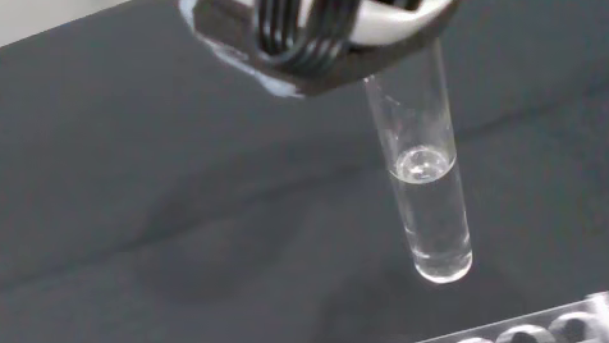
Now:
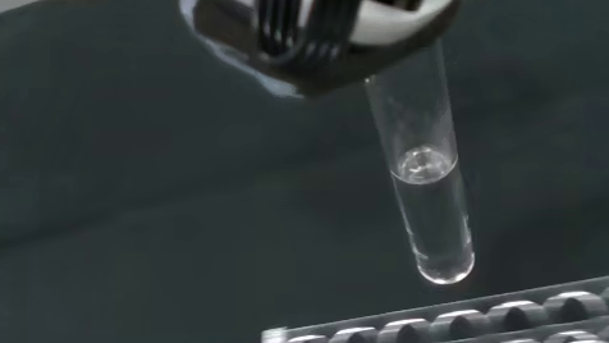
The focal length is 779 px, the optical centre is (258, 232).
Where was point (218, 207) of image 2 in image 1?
[62, 293]
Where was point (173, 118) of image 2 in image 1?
[18, 204]
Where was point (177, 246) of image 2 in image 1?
[22, 336]
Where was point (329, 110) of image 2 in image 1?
[169, 187]
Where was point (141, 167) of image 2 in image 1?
out of view
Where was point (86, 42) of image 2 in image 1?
out of view
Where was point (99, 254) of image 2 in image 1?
out of view
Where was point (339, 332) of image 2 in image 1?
out of view
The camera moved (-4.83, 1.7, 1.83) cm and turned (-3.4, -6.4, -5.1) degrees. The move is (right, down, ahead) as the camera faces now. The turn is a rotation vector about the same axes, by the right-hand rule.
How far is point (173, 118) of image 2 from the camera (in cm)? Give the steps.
Match in image 1: (18, 204)
Lens distortion: small
With the camera's turn undone = (18, 204) rotated by (3.4, 6.4, 5.1) degrees = (115, 142)
Parallax in x = 115 - 173 = -58 px
Pixels from centre = 115 - 258 = -143 px
Depth = (focal length · move right - pixels from centre · move ahead) / parallax = (779 · (-4.83) - (-143) · 1.83) / (-58) = (-3762.57 - (-261.69)) / (-58) = -3500.88 / (-58) = 60.4 cm
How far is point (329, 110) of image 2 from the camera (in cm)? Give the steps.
Match in image 1: (169, 187)
Lens distortion: small
With the camera's turn undone = (169, 187) rotated by (3.4, 6.4, 5.1) degrees = (262, 137)
Parallax in x = 262 - 329 = -67 px
Pixels from centre = 262 - 258 = 4 px
Depth = (focal length · move right - pixels from centre · move ahead) / parallax = (779 · (-4.83) - 4 · 1.83) / (-67) = (-3762.57 - 7.32) / (-67) = -3769.89 / (-67) = 56.3 cm
